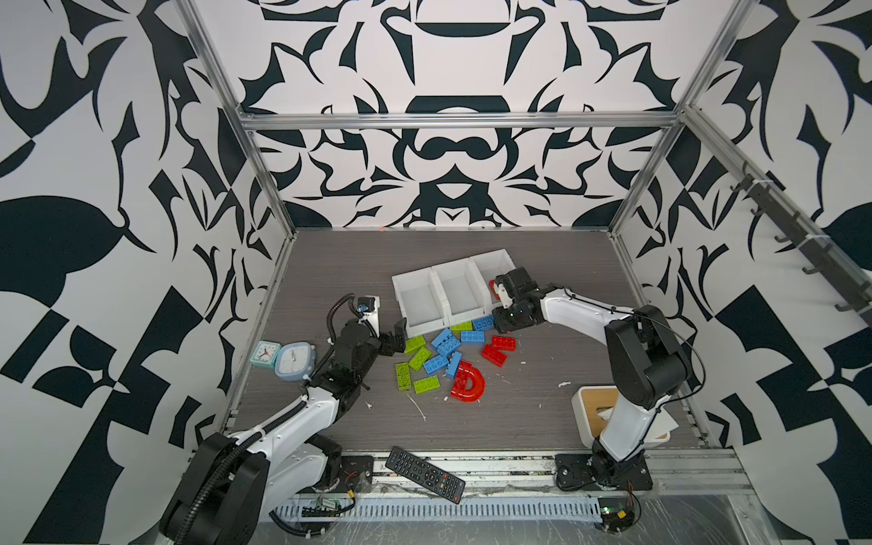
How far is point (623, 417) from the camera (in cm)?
58.9
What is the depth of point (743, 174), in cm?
70.6
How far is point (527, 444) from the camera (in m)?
0.805
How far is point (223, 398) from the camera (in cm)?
90.6
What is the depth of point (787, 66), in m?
0.687
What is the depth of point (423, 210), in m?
1.233
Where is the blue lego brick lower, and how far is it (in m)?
(433, 365), 0.904 m
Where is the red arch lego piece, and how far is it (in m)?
(468, 384), 0.885 m
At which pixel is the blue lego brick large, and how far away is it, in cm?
(446, 343), 93.1 cm
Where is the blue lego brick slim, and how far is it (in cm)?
(455, 357), 90.6 cm
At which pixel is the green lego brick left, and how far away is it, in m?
(403, 371), 0.891 m
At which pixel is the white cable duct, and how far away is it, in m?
(524, 507), 0.722 m
